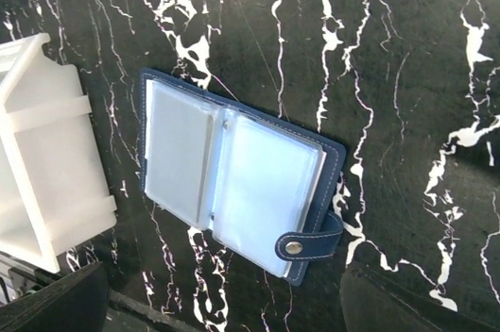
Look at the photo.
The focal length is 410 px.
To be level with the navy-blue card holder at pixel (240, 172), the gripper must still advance 4.3 in.
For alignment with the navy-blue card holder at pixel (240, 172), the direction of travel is right.
